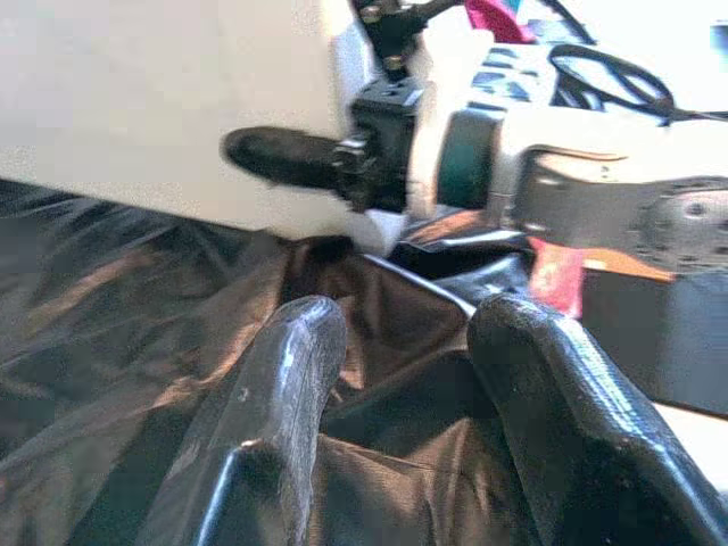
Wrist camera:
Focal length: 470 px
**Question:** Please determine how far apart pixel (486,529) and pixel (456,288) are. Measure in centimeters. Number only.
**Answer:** 11

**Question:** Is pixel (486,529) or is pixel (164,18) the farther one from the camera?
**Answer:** pixel (164,18)

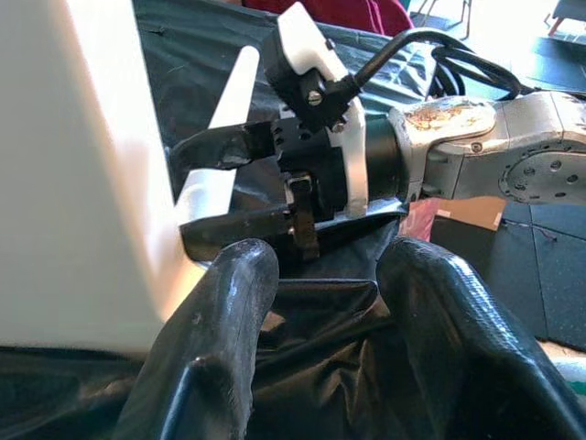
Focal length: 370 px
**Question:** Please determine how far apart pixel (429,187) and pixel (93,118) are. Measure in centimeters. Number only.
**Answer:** 18

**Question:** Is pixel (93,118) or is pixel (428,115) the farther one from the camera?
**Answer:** pixel (428,115)

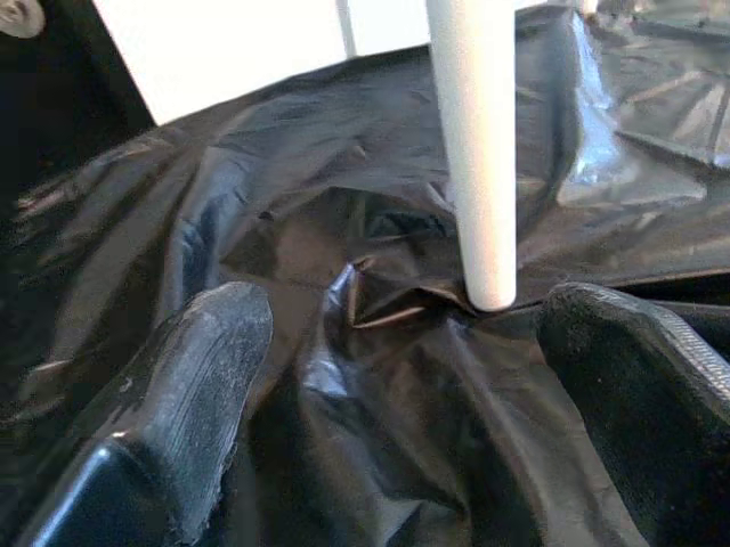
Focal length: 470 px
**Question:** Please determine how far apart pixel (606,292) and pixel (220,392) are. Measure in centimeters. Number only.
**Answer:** 7

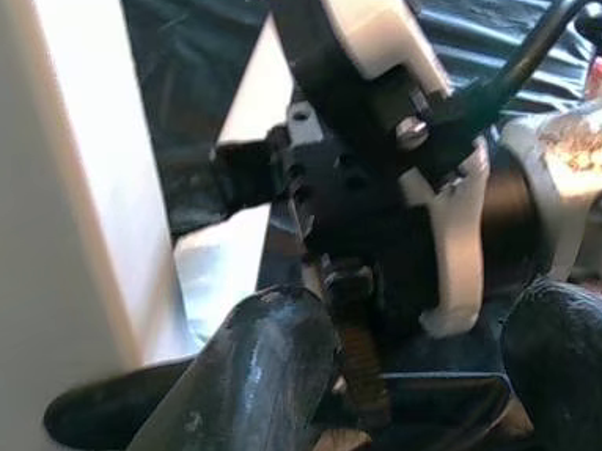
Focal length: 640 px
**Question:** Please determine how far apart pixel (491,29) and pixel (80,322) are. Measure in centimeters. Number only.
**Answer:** 38

